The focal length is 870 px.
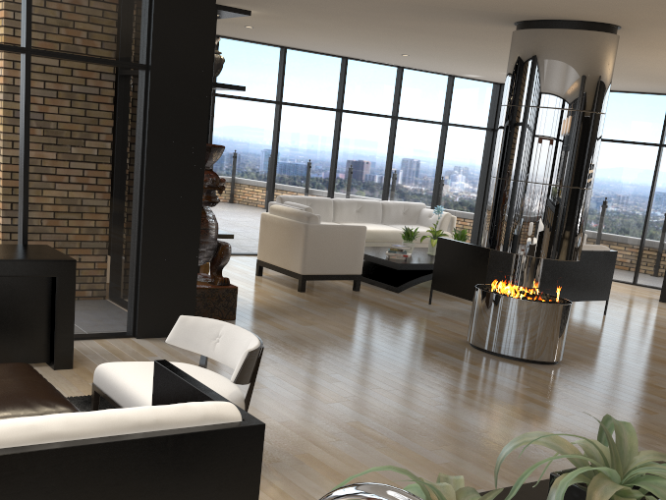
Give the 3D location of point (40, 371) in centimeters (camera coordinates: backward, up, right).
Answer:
(-561, -80, -192)

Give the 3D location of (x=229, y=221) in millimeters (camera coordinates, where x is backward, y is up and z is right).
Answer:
(-11663, 370, -1380)

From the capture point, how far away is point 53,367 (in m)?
5.68

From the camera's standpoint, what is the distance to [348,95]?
12420 millimetres

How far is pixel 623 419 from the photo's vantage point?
19.4ft

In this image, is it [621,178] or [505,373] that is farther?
[621,178]

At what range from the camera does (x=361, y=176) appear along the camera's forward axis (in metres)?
12.8

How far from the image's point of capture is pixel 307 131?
1214cm

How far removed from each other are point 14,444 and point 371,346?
16.6 feet

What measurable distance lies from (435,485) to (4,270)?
4.82 metres

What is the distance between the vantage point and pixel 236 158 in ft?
38.0

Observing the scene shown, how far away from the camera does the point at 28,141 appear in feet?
20.0

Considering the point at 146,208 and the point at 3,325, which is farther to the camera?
the point at 146,208

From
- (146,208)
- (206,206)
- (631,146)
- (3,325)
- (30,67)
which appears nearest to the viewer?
(3,325)

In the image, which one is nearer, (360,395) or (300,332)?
(360,395)

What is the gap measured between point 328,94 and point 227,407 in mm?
9755

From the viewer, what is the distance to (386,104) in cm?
1282

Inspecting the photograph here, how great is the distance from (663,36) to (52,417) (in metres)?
6.35

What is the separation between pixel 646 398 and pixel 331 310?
3227 mm

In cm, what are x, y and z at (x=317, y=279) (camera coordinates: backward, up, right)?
(-958, -33, -17)

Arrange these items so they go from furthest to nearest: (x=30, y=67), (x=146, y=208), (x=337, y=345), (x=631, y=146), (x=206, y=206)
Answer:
(x=631, y=146)
(x=206, y=206)
(x=337, y=345)
(x=146, y=208)
(x=30, y=67)

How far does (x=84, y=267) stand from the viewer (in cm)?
651

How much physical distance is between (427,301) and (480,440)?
465cm
